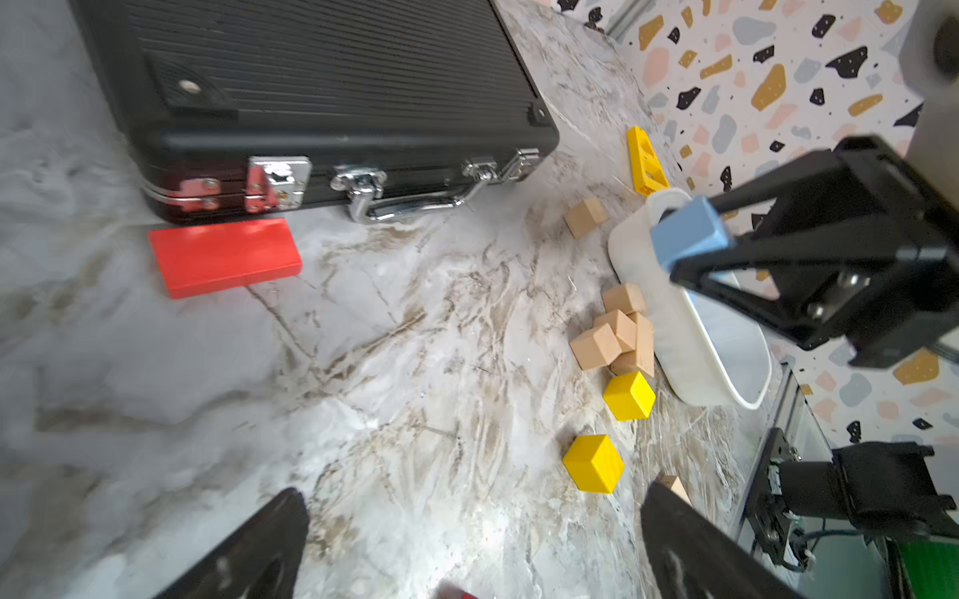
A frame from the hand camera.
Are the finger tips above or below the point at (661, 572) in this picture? The finger tips appear above the point at (661, 572) in the picture.
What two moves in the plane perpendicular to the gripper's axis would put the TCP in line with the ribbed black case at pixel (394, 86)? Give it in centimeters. Aligning the claw with the ribbed black case at pixel (394, 86) in gripper coordinates takes 5 centimeters to the left and 11 centimeters up.
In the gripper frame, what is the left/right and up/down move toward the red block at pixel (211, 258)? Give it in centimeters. The alignment correction needed for the red block at pixel (211, 258) in the gripper's own frame is 13 centimeters to the left and 3 centimeters up.
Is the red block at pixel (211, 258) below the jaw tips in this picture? No.
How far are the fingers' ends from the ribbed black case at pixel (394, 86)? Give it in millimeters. The fingertips are 222 millimeters from the ribbed black case at pixel (394, 86).
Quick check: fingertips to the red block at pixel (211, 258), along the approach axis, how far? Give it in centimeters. About 10 centimeters along the axis.
